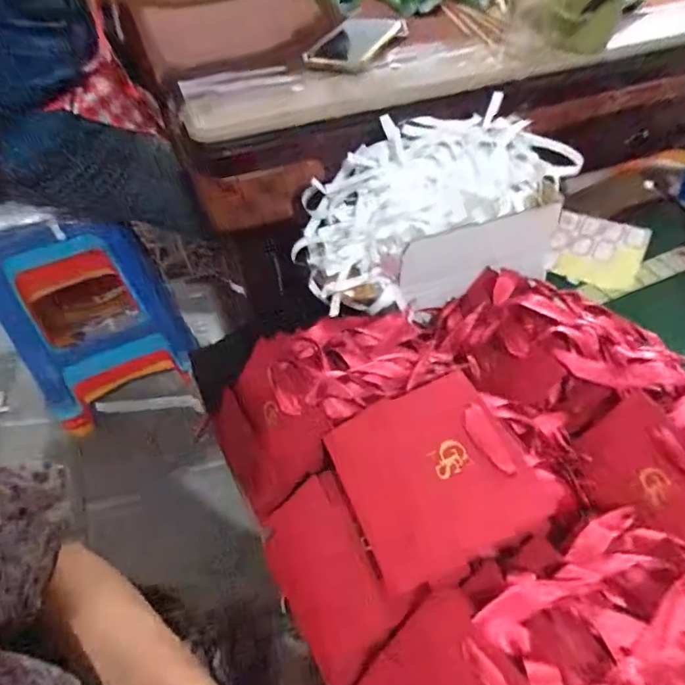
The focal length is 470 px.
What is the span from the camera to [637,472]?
0.419 m

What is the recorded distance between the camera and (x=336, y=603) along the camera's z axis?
0.408m

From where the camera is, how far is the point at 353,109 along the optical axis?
527 millimetres

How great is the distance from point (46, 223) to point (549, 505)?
88.9 centimetres

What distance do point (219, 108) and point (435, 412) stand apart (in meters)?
0.435

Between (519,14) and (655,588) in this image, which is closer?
(655,588)

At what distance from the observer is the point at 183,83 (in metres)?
0.575

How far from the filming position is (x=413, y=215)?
0.477m

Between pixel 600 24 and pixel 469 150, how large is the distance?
0.217m

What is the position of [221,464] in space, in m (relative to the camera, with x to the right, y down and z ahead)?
(-0.272, 0.274, 1.057)

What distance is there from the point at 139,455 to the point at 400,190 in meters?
0.915

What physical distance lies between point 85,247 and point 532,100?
31.18 inches

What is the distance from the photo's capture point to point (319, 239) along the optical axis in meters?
0.540

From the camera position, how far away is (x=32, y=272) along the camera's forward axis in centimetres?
88.0

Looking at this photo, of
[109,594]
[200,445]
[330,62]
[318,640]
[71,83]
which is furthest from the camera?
[200,445]

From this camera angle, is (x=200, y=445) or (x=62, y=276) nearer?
(x=62, y=276)

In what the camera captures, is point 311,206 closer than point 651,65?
Yes

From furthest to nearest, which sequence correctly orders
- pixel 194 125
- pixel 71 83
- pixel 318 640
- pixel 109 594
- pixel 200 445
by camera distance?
1. pixel 200 445
2. pixel 71 83
3. pixel 194 125
4. pixel 318 640
5. pixel 109 594

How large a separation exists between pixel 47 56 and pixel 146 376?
67.5 centimetres

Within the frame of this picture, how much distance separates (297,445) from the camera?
45.7 cm

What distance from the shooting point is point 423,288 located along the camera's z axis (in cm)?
55.7

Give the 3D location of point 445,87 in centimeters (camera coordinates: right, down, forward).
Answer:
(12.3, -30.4, 56.2)

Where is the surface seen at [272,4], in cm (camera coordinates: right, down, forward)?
(-13.2, -63.7, 88.9)
